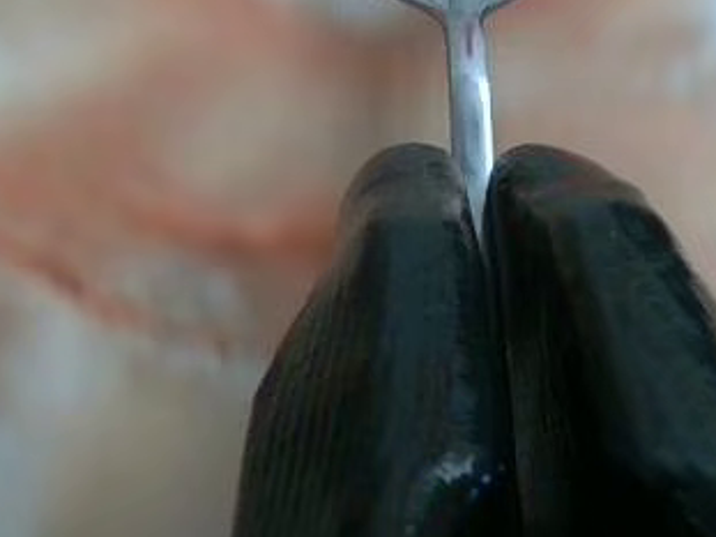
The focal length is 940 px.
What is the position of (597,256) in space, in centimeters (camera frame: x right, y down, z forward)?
(1.7, -0.1, 6.6)

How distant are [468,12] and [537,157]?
35 millimetres

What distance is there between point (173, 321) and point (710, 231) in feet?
0.228

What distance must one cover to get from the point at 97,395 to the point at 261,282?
0.025 metres

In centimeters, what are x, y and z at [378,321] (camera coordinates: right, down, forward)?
(0.1, 0.3, 6.1)

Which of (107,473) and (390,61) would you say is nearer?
(107,473)

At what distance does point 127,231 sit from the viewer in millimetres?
126

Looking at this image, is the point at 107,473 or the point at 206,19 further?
the point at 206,19

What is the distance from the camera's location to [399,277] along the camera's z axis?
2.51 inches

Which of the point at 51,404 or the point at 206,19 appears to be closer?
the point at 51,404

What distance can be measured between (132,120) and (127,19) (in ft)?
0.055

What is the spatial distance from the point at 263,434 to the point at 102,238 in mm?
68

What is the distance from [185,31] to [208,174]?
23 mm

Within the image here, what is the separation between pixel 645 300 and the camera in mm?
63

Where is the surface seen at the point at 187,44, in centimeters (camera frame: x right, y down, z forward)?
(-2.5, -3.3, 13.4)

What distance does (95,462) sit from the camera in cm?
9.8

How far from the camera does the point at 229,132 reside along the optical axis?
0.131 meters

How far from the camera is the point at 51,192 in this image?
124 millimetres

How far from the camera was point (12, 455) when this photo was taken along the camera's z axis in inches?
4.12

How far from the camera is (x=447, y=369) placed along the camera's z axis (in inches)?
2.31

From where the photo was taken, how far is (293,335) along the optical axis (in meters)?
0.066
